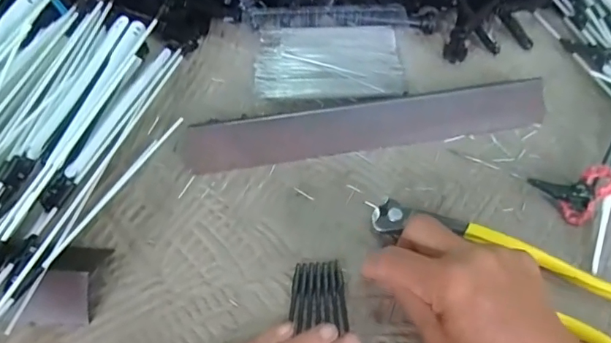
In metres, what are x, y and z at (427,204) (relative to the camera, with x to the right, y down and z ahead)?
(0.089, 0.024, 0.347)

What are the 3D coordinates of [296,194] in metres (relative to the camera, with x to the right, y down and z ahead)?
(-0.007, 0.017, 0.353)

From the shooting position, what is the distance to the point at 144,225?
34.3 cm

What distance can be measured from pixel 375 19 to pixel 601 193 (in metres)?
0.239

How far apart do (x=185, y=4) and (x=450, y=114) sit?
0.878ft

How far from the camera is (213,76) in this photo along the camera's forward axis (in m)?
0.425

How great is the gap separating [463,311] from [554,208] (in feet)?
0.509

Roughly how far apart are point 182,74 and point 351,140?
16.5 centimetres

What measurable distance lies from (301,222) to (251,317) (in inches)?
2.88

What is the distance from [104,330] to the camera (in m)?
0.299

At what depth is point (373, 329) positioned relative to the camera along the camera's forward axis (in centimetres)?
29.9

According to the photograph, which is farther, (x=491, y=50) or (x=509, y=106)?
(x=491, y=50)

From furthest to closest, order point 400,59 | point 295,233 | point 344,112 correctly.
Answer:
point 400,59 > point 344,112 > point 295,233

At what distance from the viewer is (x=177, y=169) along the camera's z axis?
1.205 feet

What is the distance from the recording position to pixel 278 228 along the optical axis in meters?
0.338

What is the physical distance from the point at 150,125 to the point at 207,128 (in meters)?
0.067

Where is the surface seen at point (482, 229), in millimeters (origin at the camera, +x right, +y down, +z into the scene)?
(120, 39, 322)

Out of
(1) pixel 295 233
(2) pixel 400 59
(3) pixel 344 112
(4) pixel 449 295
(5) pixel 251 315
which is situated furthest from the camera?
(2) pixel 400 59

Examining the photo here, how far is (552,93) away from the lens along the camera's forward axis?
16.27 inches

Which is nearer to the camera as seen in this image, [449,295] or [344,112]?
[449,295]

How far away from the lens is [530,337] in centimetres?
23.6

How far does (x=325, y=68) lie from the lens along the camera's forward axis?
421 mm

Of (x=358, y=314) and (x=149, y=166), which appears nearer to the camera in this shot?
(x=358, y=314)
